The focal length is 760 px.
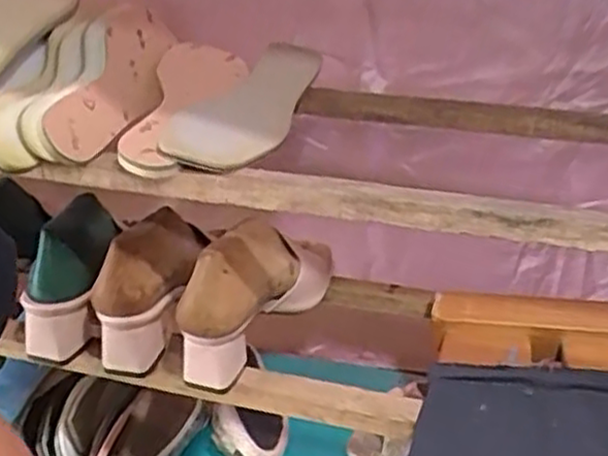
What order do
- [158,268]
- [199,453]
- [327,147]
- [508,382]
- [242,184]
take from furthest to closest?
[327,147] > [199,453] > [158,268] > [508,382] > [242,184]

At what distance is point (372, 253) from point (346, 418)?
44.8cm

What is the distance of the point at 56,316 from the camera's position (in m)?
0.707

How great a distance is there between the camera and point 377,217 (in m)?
0.565

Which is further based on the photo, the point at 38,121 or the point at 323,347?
the point at 323,347

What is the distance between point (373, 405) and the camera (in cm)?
67.0

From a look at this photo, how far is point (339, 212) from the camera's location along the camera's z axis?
580mm

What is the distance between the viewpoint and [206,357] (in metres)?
0.668

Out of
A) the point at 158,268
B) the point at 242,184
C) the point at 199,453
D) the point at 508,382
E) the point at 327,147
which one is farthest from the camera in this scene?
the point at 327,147

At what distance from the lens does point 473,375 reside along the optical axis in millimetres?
665

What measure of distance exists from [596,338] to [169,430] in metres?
0.481

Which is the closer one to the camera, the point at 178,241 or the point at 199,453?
the point at 178,241

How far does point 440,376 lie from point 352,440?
0.283 m

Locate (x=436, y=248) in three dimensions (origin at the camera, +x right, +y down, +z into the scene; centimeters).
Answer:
(18.9, 2.9, 109.5)

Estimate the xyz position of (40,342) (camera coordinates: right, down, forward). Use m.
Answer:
(-0.246, 0.107, 0.713)

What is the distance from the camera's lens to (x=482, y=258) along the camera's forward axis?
1.082m

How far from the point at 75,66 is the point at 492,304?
440 mm

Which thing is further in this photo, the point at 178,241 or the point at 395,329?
the point at 395,329

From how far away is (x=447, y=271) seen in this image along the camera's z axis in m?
1.134

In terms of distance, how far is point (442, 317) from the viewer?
28.70 inches

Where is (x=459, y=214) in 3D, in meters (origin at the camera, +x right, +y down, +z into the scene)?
(0.110, -0.010, 0.538)

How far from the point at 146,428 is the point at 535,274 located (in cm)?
57.0

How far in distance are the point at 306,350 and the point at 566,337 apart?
515 mm
